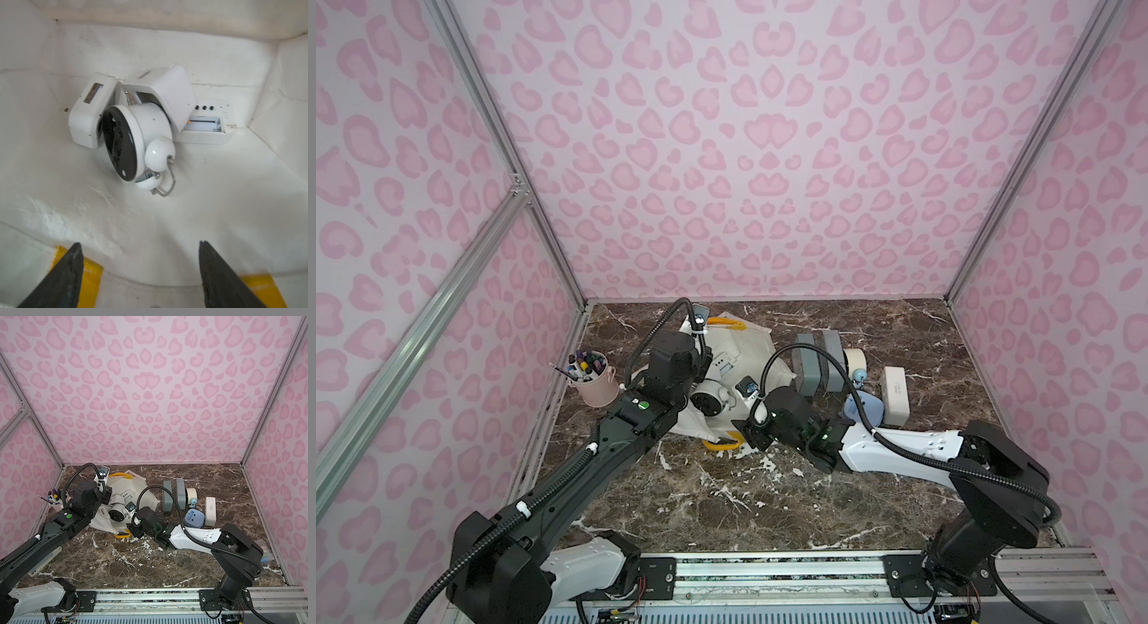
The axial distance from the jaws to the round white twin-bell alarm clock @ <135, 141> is 2.8 inches.
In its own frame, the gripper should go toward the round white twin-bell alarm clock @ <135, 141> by 0.2 inches left and 1.2 inches up.
